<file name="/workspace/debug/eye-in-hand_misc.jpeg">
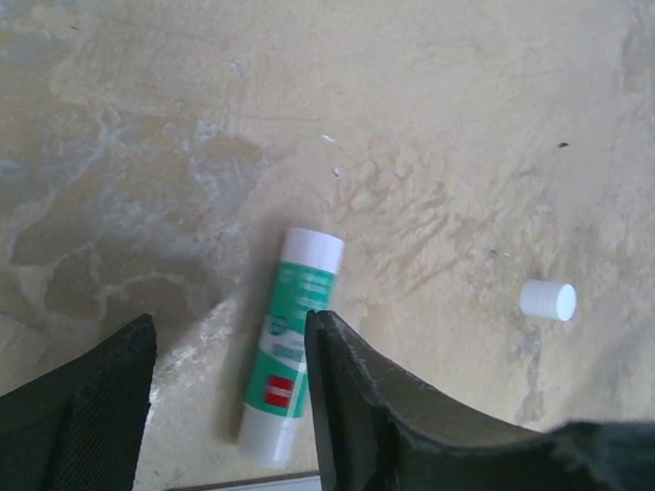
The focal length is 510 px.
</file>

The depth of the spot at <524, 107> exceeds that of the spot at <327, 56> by 9.5 cm.
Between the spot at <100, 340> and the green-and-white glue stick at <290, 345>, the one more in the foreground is the spot at <100, 340>.
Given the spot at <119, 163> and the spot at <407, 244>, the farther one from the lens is the spot at <407, 244>.
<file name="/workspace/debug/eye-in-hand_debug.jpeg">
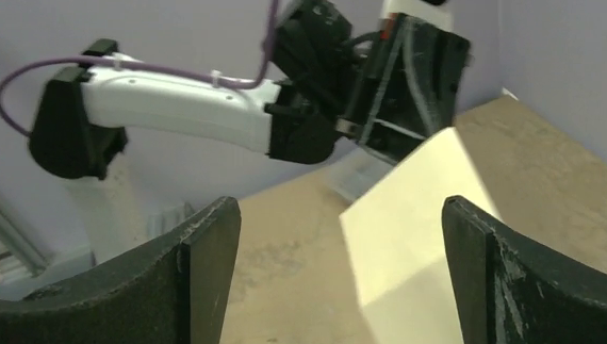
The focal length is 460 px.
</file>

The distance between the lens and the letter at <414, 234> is 25.4 cm.
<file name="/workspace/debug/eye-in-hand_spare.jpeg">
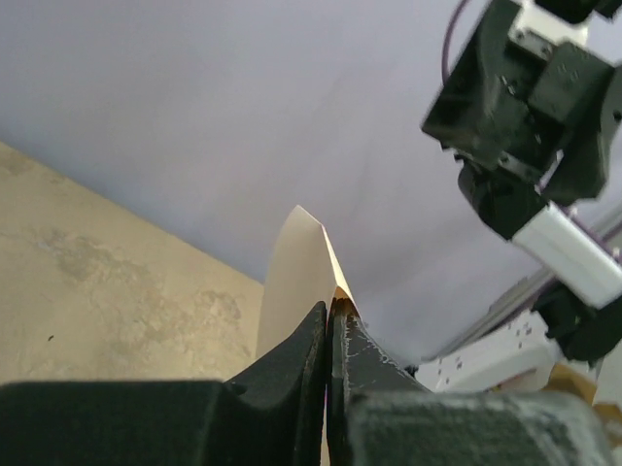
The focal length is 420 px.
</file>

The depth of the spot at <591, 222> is 76.8 cm.
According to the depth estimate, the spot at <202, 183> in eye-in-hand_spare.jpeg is 74.2 cm from the camera.
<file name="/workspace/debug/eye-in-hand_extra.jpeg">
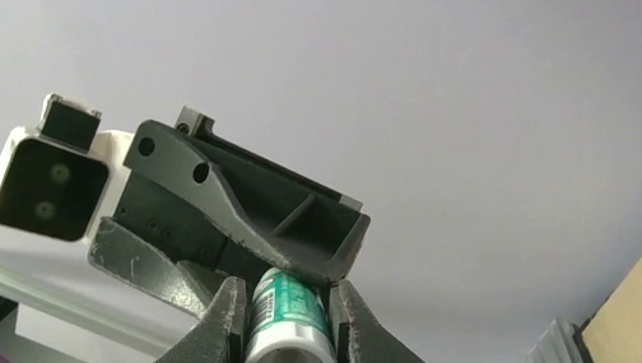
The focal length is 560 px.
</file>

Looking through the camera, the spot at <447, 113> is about 68.0 cm away.
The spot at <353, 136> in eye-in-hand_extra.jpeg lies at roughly 70.9 cm from the camera.
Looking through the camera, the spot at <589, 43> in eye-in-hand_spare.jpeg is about 59.7 cm away.
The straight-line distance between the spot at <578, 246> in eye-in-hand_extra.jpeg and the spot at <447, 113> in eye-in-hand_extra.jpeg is 24.8 cm.
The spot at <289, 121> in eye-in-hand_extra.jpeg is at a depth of 71.2 cm.
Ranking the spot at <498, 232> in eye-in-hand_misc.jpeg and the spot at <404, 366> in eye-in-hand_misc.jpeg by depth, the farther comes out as the spot at <498, 232> in eye-in-hand_misc.jpeg.
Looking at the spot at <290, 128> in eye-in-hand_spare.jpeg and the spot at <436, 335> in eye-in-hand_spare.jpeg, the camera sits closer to the spot at <290, 128> in eye-in-hand_spare.jpeg.
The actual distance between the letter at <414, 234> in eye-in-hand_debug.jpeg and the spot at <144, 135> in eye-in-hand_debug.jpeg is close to 74.2 cm.
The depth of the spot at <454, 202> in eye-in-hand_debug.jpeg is 14.3 cm.
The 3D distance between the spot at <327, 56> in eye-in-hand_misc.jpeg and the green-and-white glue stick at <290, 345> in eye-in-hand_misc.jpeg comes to 10.5 cm.
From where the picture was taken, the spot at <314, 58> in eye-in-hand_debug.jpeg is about 39.3 cm away.
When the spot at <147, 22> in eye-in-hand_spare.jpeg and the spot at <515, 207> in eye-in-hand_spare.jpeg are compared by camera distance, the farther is the spot at <147, 22> in eye-in-hand_spare.jpeg.
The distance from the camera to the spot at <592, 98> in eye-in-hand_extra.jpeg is 64.8 cm.
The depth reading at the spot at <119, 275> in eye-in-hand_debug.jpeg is 9.1 cm.
